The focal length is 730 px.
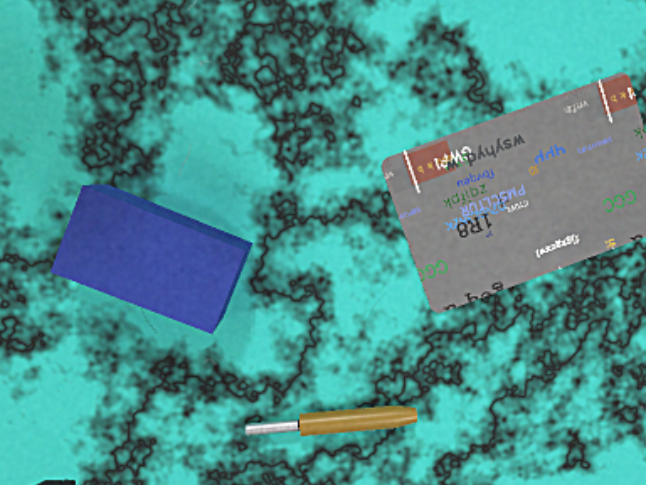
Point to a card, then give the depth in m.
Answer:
(527, 192), 0.234 m

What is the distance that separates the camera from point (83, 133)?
0.233 meters

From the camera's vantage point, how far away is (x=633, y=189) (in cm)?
23.4

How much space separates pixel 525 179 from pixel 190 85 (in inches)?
4.34

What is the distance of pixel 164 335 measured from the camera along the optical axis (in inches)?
9.42

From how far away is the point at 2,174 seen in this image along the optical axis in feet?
0.769

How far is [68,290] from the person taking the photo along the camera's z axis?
0.780 feet

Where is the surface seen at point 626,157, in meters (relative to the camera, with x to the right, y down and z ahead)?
(0.100, -0.028, 0.233)

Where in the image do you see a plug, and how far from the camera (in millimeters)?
[338, 421], 234 millimeters

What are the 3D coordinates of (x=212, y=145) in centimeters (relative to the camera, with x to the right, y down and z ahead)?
(-3.4, -3.0, 23.4)

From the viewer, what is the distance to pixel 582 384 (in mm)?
241

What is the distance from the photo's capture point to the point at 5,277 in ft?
0.779

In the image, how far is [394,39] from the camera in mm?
231
